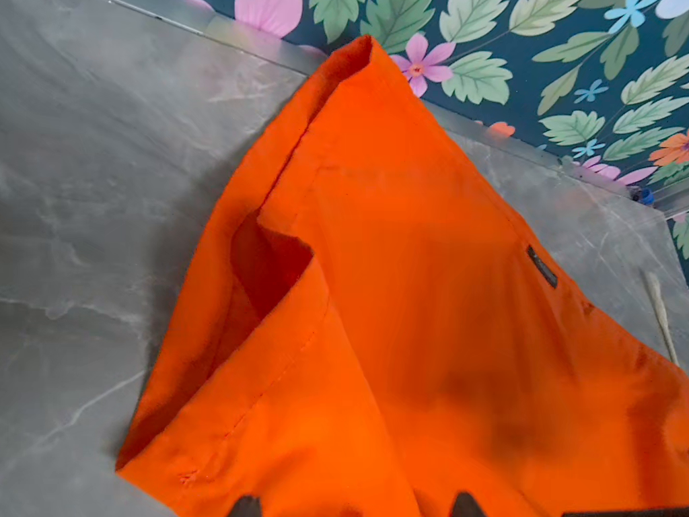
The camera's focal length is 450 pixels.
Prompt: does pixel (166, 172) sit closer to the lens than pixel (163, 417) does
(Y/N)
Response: N.

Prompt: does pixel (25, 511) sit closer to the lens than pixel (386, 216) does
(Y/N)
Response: Y.

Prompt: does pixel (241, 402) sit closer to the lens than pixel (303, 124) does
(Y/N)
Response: Y.

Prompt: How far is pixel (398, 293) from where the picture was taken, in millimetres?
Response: 275 mm.

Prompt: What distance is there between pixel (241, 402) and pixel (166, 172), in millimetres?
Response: 111 mm.

